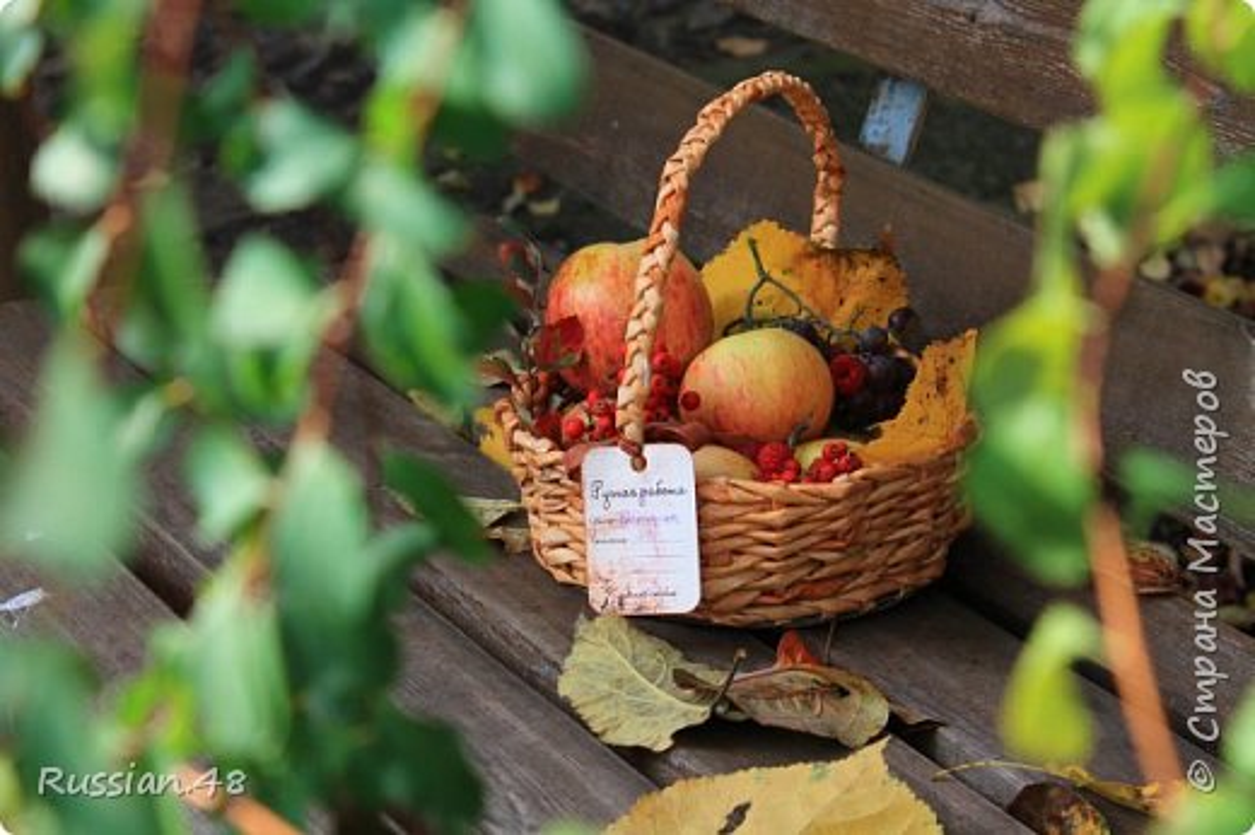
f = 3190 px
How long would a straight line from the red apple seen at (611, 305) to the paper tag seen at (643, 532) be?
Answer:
Roughly 14.5 centimeters.
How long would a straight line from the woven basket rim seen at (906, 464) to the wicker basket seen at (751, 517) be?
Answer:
Roughly 7.2 centimeters.
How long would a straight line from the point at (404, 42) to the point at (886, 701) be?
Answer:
Roughly 61.5 centimeters.
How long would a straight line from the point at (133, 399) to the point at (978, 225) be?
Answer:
Roughly 85.3 centimeters.
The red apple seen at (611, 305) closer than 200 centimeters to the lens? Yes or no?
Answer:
yes
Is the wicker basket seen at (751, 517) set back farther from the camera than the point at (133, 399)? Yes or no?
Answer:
yes
